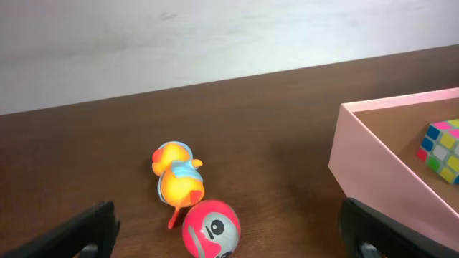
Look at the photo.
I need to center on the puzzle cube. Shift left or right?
right
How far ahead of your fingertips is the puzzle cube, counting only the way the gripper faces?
7.0 inches
